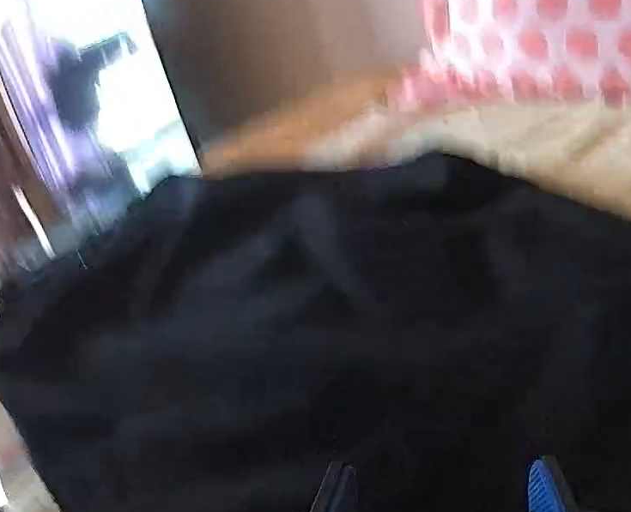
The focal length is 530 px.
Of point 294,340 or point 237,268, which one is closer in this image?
point 294,340

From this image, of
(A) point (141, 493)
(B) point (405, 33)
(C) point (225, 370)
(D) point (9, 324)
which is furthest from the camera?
(B) point (405, 33)

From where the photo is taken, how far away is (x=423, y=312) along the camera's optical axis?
0.679 feet

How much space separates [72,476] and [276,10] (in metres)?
0.780

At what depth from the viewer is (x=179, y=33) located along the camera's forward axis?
3.057ft

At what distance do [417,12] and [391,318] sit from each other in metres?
0.547

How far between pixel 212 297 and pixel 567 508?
0.702 ft

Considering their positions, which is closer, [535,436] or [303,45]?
[535,436]

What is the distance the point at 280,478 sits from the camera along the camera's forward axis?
0.161m

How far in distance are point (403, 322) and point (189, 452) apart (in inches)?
3.83

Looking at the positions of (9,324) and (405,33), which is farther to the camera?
(405,33)

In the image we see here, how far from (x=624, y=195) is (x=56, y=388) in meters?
0.316

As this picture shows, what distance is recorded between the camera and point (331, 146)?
0.453 m

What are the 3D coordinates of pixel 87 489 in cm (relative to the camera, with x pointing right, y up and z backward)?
(-9.7, -8.7, -18.5)

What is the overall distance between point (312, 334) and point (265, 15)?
75.1 centimetres

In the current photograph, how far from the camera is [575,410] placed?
0.466 ft

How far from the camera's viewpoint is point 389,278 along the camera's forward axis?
0.233 m

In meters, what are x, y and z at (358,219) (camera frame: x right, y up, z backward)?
(0.022, 0.020, -0.283)

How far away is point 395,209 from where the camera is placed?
27.4 cm

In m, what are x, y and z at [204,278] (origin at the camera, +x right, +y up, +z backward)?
(-0.062, -0.011, -0.291)

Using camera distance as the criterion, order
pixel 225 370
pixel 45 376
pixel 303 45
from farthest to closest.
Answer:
pixel 303 45 > pixel 45 376 > pixel 225 370

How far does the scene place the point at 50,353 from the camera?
281mm

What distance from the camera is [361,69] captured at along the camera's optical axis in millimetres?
750
